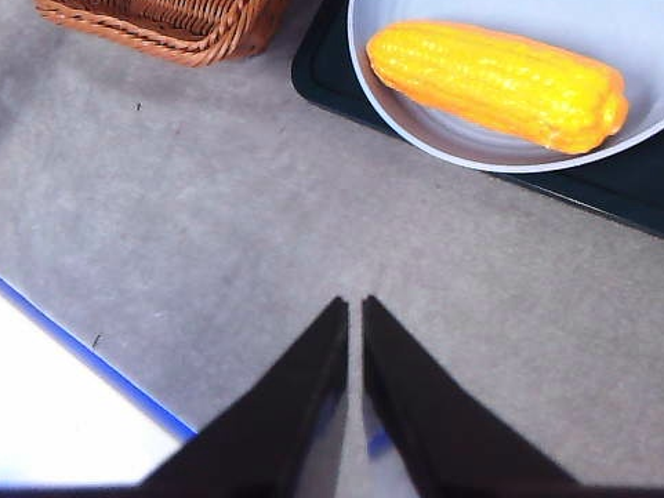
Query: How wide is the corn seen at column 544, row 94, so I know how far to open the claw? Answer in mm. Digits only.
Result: 44
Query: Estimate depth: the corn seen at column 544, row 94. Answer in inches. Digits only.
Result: 10.5
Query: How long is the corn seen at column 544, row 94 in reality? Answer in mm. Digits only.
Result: 128
